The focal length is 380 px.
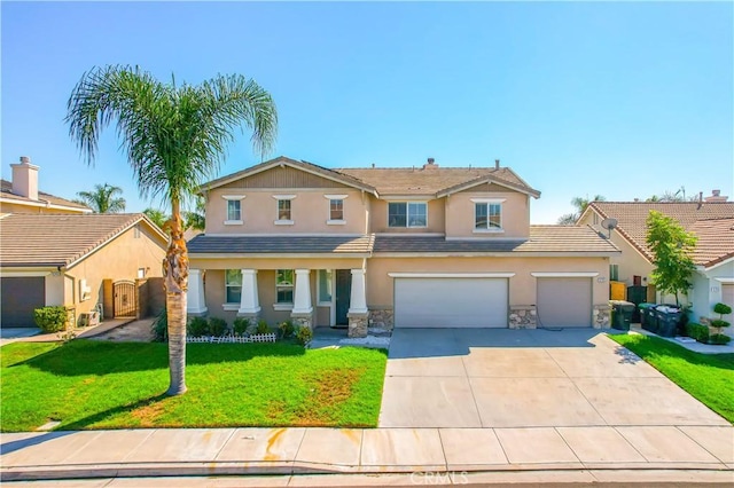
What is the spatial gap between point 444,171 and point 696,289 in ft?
37.8

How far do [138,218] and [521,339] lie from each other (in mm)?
19908

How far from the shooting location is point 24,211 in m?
22.4

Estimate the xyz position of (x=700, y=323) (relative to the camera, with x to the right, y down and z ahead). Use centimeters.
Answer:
(1222, 292, 1378)

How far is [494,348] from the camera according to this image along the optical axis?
40.1 feet

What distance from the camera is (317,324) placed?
1534 centimetres

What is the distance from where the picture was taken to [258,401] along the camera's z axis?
27.3ft

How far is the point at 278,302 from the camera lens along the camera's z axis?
15078mm

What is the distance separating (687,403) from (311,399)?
8563 mm

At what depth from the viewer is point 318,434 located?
7.14 meters

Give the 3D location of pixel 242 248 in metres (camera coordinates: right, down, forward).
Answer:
(-4.72, 0.15, 14.23)

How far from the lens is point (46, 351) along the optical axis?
12289 mm

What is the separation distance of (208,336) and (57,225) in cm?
1130

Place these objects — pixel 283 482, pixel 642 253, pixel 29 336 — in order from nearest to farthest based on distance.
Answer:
pixel 283 482, pixel 29 336, pixel 642 253

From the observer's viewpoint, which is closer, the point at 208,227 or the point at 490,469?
the point at 490,469

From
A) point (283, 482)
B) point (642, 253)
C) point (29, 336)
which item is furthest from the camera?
point (642, 253)

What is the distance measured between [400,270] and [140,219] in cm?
1514

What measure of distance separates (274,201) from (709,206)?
25237 millimetres

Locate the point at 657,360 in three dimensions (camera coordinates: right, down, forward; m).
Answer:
(8.48, 3.40, 10.96)

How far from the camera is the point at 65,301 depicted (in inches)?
608

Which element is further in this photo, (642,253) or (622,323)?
(642,253)

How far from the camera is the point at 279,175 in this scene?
1537cm

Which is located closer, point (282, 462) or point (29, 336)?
point (282, 462)
